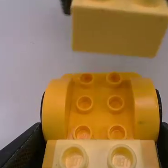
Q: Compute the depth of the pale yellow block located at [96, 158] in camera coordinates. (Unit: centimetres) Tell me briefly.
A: It's roughly 6.1 cm from the lens.
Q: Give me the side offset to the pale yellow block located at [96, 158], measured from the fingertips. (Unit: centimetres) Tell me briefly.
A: Should be 0.1 cm left.
